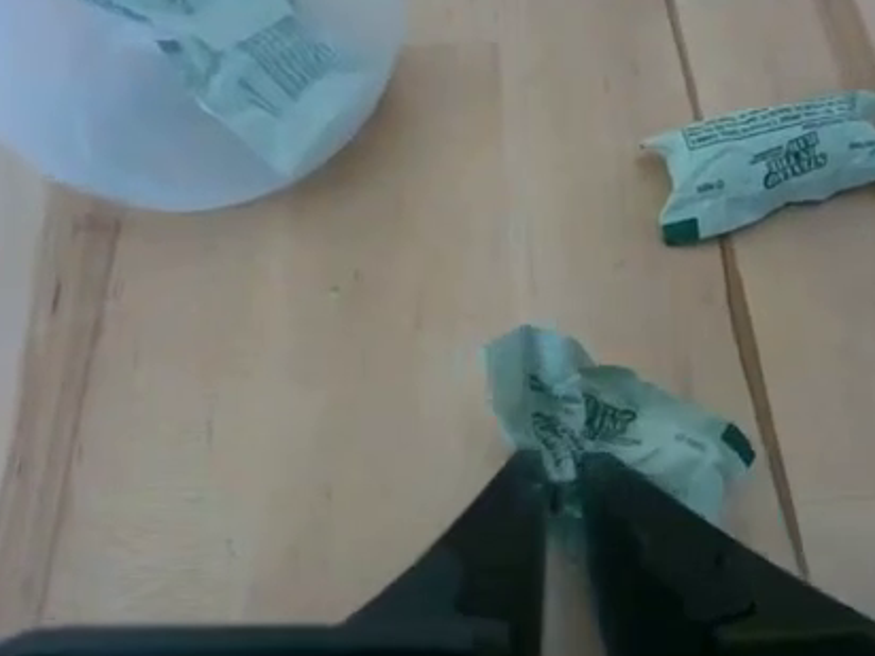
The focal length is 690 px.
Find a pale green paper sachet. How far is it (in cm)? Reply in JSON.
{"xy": [578, 408], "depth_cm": 11.2}
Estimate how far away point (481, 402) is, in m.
0.120
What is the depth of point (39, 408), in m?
0.120
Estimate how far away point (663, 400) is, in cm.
11.4
